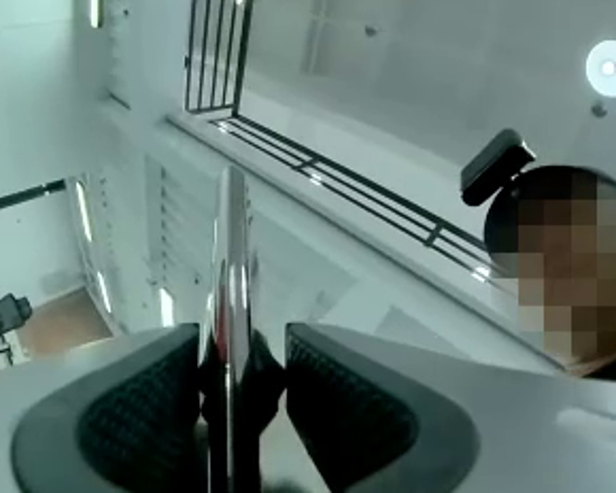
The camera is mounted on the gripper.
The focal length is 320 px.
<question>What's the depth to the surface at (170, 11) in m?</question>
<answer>approx. 2.18 m</answer>
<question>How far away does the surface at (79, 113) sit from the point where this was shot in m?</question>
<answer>approx. 3.07 m</answer>
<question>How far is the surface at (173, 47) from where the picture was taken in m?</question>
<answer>approx. 2.44 m</answer>
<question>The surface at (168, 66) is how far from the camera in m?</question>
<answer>approx. 2.54 m</answer>
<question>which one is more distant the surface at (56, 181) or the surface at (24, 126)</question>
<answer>the surface at (56, 181)</answer>
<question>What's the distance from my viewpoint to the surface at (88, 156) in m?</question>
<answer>approx. 3.55 m</answer>
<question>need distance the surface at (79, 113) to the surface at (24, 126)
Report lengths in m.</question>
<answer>approx. 0.71 m</answer>
